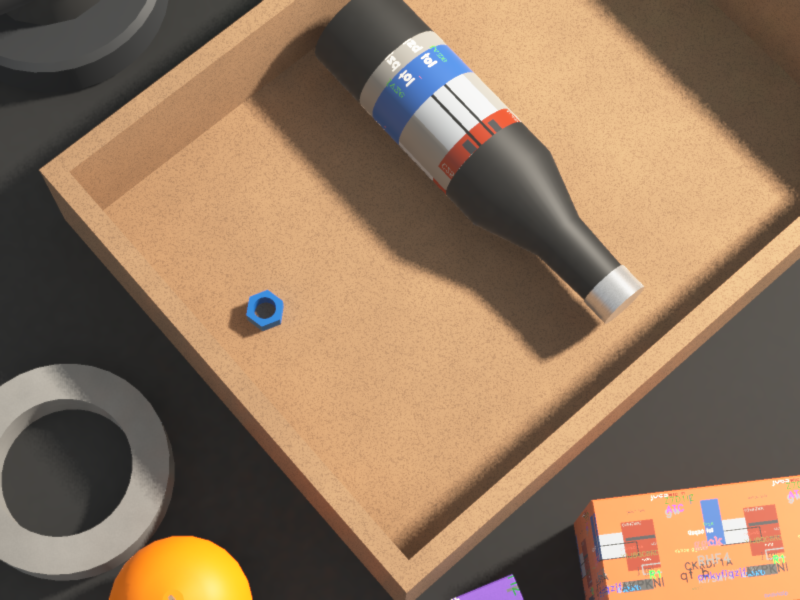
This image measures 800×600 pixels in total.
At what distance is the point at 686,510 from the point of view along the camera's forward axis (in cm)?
79.0

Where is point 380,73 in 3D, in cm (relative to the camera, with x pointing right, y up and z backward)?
(-1.1, 12.8, -87.6)

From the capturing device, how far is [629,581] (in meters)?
0.778

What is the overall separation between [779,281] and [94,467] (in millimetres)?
408

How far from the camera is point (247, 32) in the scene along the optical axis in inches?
33.96

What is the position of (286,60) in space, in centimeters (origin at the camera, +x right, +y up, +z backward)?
(-6.8, 14.3, -92.5)

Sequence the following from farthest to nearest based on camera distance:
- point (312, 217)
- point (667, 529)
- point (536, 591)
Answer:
point (312, 217) > point (536, 591) > point (667, 529)

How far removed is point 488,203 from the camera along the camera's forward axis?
860 millimetres

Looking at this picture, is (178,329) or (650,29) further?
(650,29)

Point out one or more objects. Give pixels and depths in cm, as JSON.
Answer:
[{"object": "bottle", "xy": [469, 144], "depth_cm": 86.0}]

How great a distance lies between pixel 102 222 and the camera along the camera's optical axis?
0.826 metres

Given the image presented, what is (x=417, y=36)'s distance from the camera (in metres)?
0.881

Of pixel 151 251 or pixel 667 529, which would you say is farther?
pixel 151 251

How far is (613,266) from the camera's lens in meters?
0.856

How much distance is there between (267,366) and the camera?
0.878 metres

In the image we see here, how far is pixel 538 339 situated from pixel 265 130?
0.673 feet

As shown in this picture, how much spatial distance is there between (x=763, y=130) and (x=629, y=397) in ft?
0.709

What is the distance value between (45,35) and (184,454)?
259 millimetres
